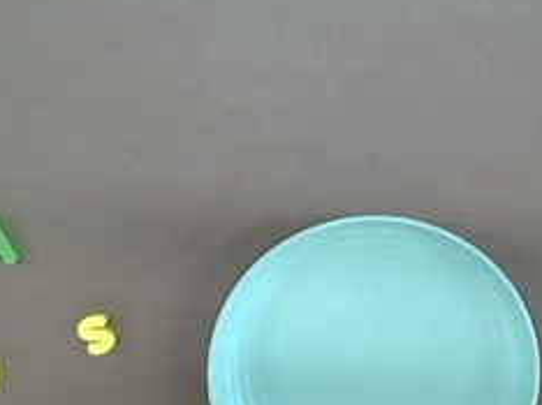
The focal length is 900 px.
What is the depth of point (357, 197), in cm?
53.6
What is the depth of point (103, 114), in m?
0.526
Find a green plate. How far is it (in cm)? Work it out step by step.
Pixel: (376, 373)
Edges: (207, 373), (540, 373)
Size in pixels = 540 − 207 = 333 px
Real size ≈ 20.0 cm
Distance from the camera = focal length × real size ÷ size in pixels = 900 × 20.0 ÷ 333 = 54.1 cm
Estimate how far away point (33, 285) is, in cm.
55.1
